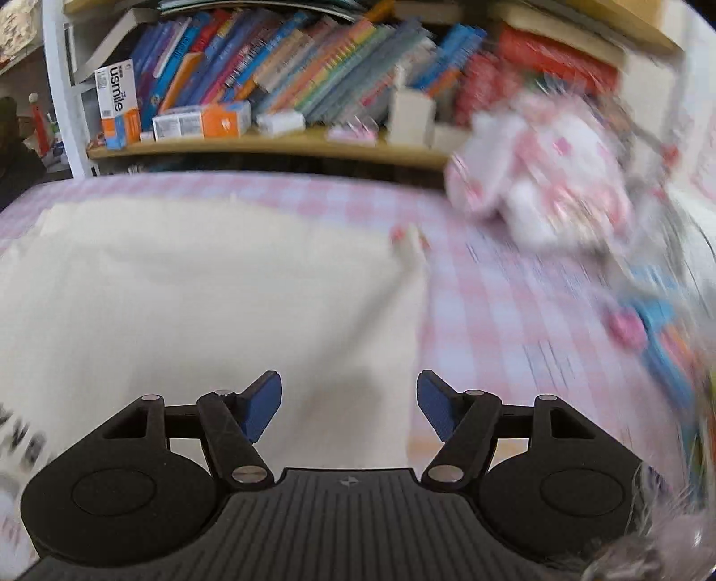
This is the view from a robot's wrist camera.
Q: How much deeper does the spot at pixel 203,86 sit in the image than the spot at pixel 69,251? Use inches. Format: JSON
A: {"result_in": 4.7}
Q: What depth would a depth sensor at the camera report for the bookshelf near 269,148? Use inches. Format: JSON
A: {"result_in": 16.0}
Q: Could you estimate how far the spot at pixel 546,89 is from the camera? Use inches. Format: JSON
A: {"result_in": 12.6}
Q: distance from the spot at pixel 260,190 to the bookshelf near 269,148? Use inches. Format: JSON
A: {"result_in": 3.1}
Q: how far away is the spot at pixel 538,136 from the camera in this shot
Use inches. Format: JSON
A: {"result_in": 10.5}
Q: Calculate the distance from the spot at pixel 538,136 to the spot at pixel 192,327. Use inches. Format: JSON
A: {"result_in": 14.2}
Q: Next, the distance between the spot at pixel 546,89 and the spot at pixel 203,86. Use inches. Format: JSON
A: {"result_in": 19.5}
